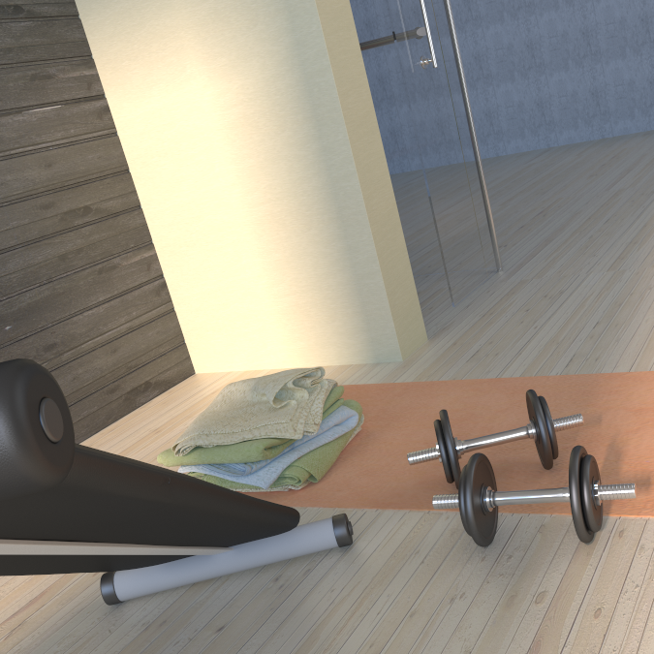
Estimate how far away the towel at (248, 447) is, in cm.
219.3
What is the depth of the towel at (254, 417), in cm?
218.2
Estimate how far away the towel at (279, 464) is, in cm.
224.0
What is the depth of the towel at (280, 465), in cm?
221.7
